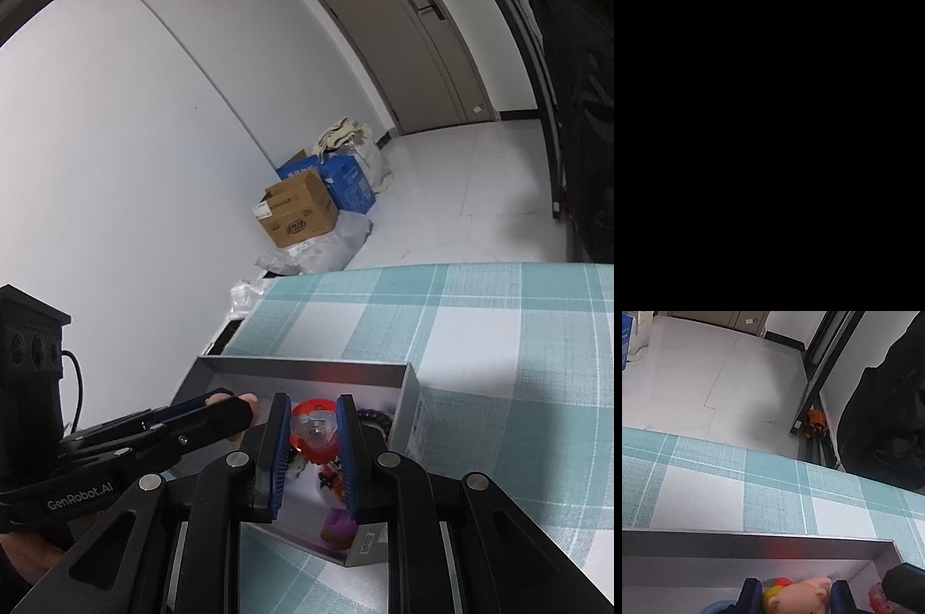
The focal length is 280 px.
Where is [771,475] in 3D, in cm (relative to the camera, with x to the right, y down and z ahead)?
(-0.2, 1.3, 28.3)

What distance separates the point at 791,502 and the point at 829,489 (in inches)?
2.24

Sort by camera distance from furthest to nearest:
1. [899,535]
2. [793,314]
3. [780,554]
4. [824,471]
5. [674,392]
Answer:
1. [793,314]
2. [674,392]
3. [824,471]
4. [899,535]
5. [780,554]

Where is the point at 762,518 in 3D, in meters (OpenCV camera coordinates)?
(-0.009, 0.048, 0.235)

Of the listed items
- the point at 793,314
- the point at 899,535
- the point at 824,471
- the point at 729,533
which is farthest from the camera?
the point at 793,314

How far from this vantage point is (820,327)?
1966 millimetres

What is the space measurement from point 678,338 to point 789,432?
45.38 inches

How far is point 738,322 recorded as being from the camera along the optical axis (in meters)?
2.162

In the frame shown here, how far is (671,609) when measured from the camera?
147 millimetres

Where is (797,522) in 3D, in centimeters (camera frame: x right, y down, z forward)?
(2.2, 5.4, 24.5)

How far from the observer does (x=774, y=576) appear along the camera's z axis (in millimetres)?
172

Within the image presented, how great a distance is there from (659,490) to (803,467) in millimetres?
160

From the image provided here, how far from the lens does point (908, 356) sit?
47.3 cm

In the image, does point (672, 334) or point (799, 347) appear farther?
point (799, 347)

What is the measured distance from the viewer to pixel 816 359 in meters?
1.971

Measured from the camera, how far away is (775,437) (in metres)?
1.134

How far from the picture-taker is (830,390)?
1283 mm

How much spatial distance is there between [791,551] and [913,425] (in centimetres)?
39.9

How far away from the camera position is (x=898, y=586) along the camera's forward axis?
113mm

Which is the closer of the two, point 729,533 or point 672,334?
point 729,533

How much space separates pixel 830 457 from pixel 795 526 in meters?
0.803

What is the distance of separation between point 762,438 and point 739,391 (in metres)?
0.375

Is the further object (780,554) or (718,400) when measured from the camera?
(718,400)
